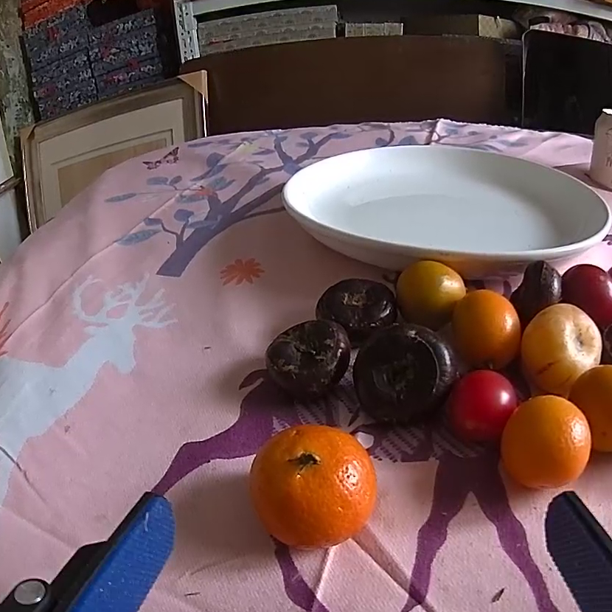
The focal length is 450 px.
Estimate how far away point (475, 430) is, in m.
0.179
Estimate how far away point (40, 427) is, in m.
0.199
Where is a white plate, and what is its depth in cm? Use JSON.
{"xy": [485, 213], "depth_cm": 35.1}
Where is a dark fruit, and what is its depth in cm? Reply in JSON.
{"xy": [403, 369], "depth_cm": 19.2}
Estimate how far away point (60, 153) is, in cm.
103.5
